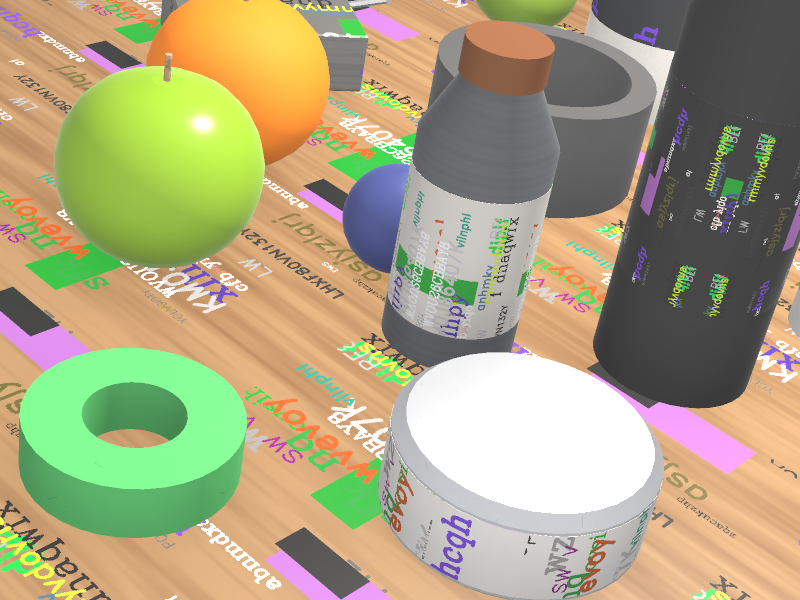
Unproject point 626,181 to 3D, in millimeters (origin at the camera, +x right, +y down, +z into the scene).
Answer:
(100, -52, 640)

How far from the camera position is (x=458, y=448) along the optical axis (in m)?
0.426

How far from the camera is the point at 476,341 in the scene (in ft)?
1.679

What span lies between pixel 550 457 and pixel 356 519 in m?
0.064

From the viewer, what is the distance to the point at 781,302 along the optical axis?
0.596 metres

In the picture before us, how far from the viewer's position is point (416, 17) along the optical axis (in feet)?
2.585

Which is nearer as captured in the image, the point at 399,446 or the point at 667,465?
the point at 399,446

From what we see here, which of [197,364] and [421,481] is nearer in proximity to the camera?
[421,481]

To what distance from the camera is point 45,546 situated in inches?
16.36

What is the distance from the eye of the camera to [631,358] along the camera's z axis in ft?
1.711

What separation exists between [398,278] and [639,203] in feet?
0.291

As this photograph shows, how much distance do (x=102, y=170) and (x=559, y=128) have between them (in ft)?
0.651

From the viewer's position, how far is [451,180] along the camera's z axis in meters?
0.479

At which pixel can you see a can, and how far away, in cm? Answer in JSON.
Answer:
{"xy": [519, 476], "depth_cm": 42.0}

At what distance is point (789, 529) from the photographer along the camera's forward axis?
18.69 inches

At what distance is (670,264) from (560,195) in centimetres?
12.9

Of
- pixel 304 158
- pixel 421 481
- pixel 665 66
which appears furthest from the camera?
pixel 665 66

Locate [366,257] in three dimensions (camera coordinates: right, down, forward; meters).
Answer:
(-0.013, -0.016, 0.551)
